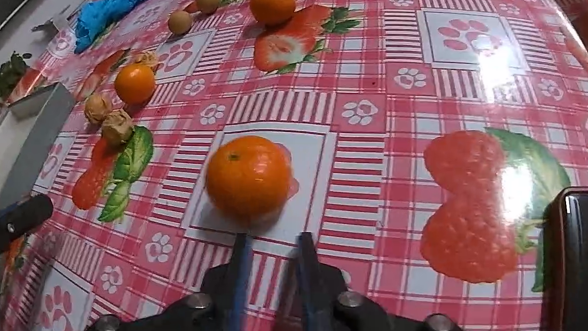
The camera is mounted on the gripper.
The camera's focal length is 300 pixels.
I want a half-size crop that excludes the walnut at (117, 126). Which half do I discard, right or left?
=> left
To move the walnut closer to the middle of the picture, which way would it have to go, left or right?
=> right
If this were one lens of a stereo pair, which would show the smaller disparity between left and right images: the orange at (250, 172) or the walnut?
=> the walnut
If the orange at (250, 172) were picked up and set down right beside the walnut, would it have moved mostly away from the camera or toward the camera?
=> away from the camera
